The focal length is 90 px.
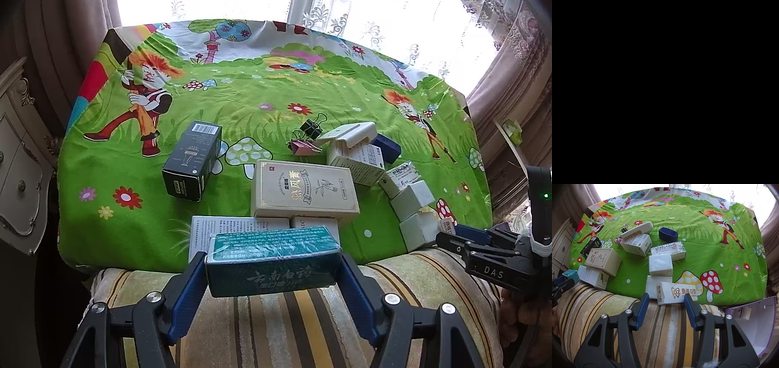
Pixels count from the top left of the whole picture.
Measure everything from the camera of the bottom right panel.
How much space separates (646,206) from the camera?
35.4cm

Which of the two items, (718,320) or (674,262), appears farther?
(674,262)

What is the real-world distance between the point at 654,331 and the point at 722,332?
78 millimetres

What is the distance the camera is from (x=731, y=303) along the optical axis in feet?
0.50

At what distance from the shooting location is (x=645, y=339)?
0.260ft

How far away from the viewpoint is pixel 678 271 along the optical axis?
0.623 ft

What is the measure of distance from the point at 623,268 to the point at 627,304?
4.28 inches

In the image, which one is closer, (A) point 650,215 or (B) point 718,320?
(B) point 718,320

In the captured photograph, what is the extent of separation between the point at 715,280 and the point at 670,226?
0.21m

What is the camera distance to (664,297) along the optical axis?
121mm

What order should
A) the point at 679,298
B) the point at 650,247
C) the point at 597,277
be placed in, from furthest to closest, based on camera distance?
the point at 650,247 > the point at 597,277 > the point at 679,298

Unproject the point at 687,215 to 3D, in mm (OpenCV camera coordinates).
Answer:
(81, -229, 291)

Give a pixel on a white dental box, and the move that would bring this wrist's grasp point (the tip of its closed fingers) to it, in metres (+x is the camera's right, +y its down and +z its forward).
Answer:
(677, 293), offset (0.014, -0.004, 0.002)

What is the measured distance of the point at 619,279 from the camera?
7.43 inches

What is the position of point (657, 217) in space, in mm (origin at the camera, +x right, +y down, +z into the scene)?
(-36, -210, 288)

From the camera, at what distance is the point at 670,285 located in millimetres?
134

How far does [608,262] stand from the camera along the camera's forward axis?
15.7cm

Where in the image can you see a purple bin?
(758,325)

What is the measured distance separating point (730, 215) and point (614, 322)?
560 mm
